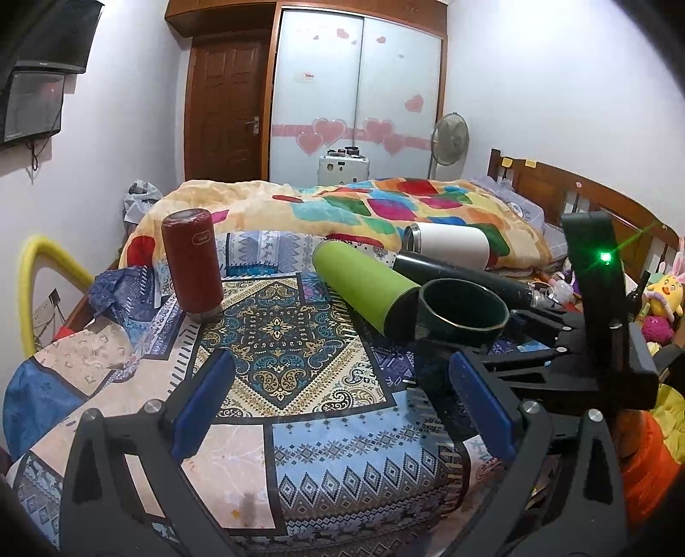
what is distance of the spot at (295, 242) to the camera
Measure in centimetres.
57 centimetres.
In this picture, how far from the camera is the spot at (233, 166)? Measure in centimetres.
239 centimetres.
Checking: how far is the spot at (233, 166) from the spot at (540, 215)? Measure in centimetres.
266 centimetres.
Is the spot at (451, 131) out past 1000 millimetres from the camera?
Yes.
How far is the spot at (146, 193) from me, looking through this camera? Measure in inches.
52 inches.
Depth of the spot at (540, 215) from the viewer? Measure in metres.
1.01 metres.
